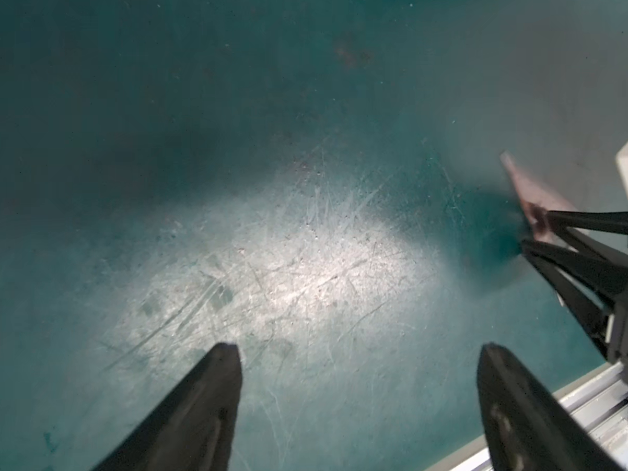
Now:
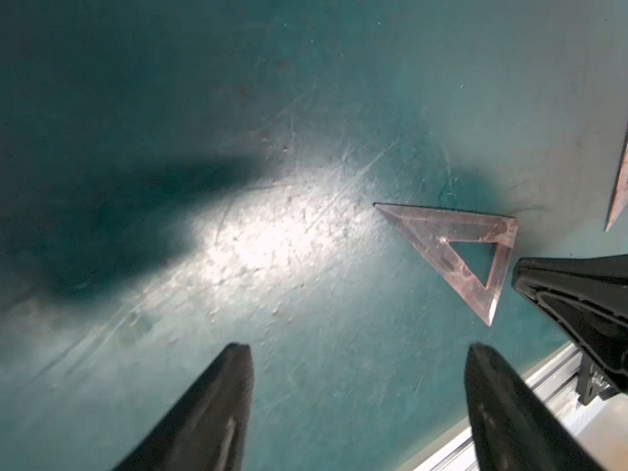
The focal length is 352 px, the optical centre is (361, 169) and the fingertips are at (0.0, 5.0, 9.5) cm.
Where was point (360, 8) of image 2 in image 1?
[367, 74]
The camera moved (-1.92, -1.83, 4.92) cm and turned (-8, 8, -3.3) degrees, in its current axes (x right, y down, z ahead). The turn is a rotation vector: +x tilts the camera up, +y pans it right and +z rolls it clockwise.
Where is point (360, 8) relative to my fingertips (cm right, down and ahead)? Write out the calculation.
Same point in image 1: (367, 74)
Lens distortion: small
Corrected for the turn = (367, 74) rotated by (8, -8, 3.3) degrees = (324, 17)
Parallax in x = 324 - 360 = -36 px
Pixels from centre = 324 - 361 = -37 px
Depth = (focal length * move right - pixels from centre * move ahead) / parallax = (352 * (-1.92) - (-37) * 4.92) / (-36) = (-675.84 - (-182.04)) / (-36) = -493.8 / (-36) = 13.7 cm
Right of the camera ~ 0.0 cm
Down from the camera ~ -5.9 cm
From the fingertips = (right, down, depth) - fingertips = (0.0, -5.9, 13.7) - (0.0, 5.0, 9.5) = (0.0, -10.9, 4.2) cm
Between the fingers? no
